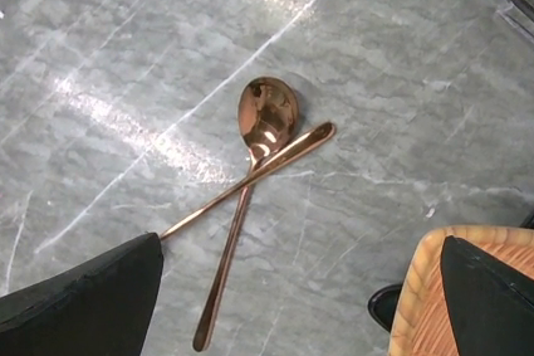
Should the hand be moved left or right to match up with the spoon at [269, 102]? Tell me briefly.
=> The spoon at [269, 102]? left.
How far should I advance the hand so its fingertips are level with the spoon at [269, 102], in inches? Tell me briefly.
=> About 5.9 in, forward only.
